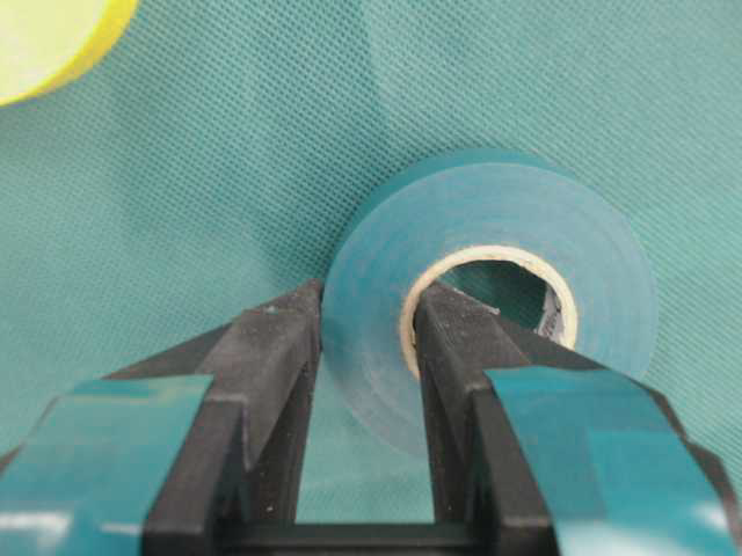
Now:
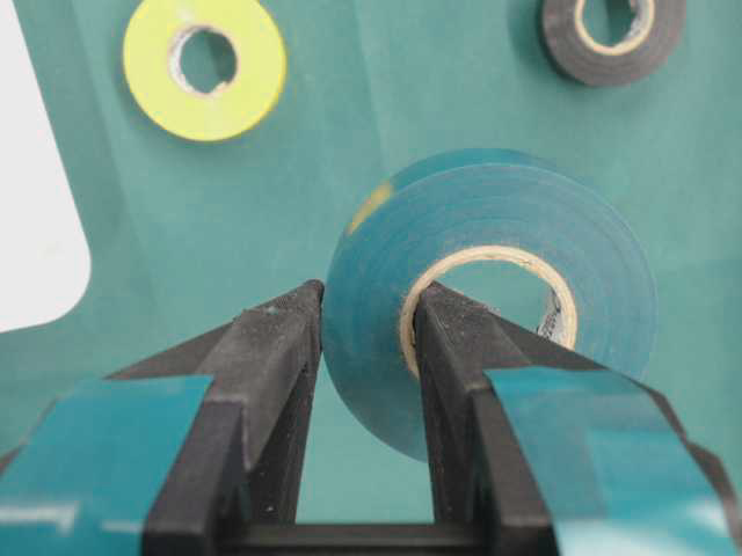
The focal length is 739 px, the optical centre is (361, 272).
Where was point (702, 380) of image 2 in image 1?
out of view
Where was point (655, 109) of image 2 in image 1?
out of view
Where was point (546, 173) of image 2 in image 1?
moved
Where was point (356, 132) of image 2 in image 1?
[333, 74]
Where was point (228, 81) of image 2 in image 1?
out of view
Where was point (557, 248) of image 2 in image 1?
moved
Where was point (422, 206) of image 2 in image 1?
moved
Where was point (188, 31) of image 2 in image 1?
out of view
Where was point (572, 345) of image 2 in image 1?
moved
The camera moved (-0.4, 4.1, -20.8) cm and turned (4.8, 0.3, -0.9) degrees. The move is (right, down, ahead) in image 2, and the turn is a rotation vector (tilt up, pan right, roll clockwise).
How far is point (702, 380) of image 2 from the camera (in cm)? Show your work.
Match in image 1: out of view, so can't triangulate
Depth by eye ≈ 40.8 cm
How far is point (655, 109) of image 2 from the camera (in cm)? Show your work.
Match in image 1: out of view, so can't triangulate
Depth by eye ≈ 37.4 cm
